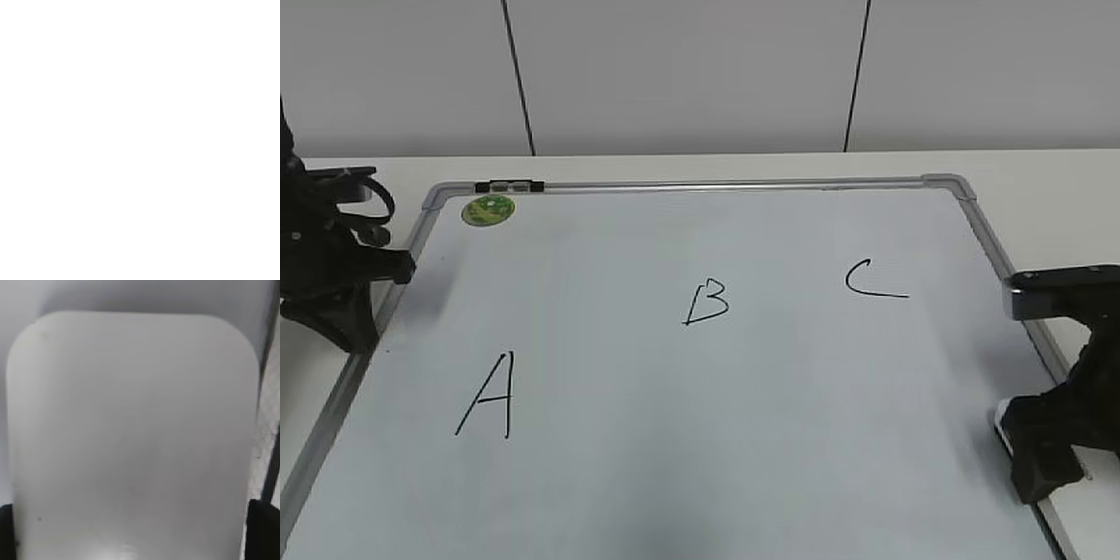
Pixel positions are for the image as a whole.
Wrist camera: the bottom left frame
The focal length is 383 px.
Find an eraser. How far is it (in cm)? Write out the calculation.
Pixel: (131, 430)
Endpoints: (12, 480), (247, 480)
Apparent size = 247 − 12 = 235 px
Actual size ≈ 6.3 cm
Depth = focal length × actual size ÷ apparent size = 383 × 6.3 ÷ 235 = 10.3 cm
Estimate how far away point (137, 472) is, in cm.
10.0
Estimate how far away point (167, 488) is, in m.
0.102
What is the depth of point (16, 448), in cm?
10.0
